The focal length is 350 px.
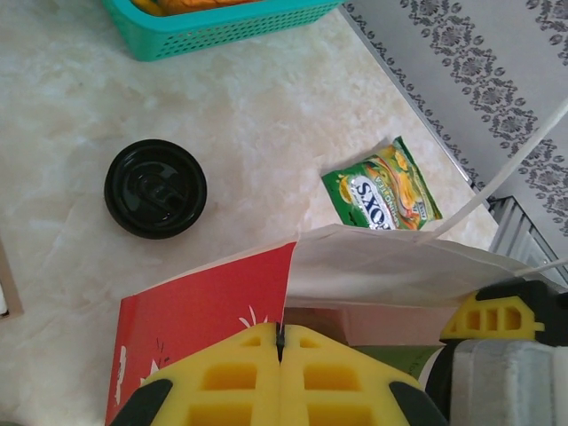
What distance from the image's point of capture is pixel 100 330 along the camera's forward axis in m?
0.303

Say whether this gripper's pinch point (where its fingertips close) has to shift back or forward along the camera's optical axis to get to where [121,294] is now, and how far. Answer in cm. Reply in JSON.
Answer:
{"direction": "forward", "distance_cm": 22.3}

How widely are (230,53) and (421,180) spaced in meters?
0.320

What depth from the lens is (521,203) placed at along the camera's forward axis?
0.655 metres

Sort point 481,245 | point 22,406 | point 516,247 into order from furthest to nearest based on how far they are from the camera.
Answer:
point 516,247
point 481,245
point 22,406

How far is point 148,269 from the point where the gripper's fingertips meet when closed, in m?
0.270

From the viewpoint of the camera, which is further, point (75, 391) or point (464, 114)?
point (464, 114)

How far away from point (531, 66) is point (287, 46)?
365 millimetres

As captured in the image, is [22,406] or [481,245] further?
[481,245]

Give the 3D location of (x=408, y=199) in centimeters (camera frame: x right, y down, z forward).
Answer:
(18.3, -2.3, 48.9)

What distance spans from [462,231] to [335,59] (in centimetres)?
34.0

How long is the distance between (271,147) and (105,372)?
0.292m

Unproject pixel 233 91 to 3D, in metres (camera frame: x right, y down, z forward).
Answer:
(-0.054, -0.151, 0.423)

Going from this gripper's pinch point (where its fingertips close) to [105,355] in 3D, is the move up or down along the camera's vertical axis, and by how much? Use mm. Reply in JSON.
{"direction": "down", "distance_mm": 87}

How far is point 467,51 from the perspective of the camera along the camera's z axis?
0.552m

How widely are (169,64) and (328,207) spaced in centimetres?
25.4

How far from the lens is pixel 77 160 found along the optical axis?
1.067 ft

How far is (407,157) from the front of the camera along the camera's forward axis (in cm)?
50.7

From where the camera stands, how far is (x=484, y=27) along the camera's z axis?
1.698ft

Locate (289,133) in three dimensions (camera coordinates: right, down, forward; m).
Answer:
(0.015, -0.106, 0.449)

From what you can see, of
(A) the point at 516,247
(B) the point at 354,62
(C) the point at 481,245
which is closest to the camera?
(B) the point at 354,62

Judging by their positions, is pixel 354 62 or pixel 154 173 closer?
pixel 154 173

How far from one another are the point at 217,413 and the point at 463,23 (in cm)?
64.5

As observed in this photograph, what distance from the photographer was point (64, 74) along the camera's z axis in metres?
0.337

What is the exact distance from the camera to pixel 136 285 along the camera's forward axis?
325 mm

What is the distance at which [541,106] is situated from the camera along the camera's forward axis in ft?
1.757

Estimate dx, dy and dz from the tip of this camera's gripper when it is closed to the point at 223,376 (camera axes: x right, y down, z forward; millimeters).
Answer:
(-12, 0, -20)
